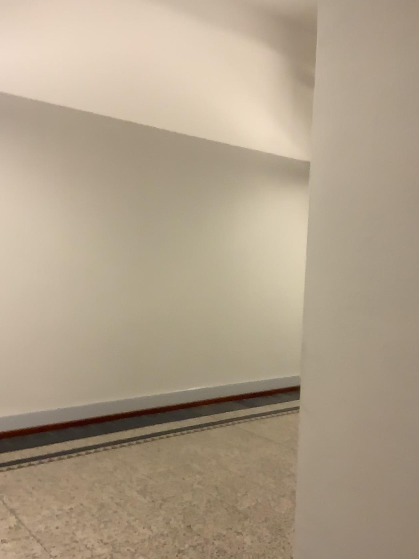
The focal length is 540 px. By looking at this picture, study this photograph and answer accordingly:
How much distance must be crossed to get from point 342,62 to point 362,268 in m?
0.70

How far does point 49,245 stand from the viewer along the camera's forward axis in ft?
16.1

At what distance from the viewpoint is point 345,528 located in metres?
1.77

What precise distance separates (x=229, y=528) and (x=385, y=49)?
2.70m

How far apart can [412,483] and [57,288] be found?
13.0 feet

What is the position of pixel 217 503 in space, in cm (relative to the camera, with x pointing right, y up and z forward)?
(5, -146, 352)

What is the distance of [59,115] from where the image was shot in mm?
4954

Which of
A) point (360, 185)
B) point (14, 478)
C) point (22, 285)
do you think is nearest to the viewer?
point (360, 185)

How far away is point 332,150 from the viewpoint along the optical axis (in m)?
1.84

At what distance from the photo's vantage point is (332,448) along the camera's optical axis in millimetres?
1819

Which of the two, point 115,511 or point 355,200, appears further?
point 115,511

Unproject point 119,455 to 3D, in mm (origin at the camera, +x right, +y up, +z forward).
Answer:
(-712, -1400, 4270)

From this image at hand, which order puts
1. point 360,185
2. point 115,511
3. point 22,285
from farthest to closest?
point 22,285
point 115,511
point 360,185

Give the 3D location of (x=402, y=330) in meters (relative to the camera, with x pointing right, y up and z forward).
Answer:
(0.58, -0.15, 1.62)

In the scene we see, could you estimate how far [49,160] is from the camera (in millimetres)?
4899

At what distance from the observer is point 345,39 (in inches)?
72.1

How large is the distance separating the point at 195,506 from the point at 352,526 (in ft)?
6.28

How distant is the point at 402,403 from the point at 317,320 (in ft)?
1.34

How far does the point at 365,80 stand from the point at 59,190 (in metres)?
3.74

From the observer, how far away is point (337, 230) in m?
1.83

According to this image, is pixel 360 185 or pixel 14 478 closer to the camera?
pixel 360 185

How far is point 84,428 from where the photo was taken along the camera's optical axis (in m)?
4.92
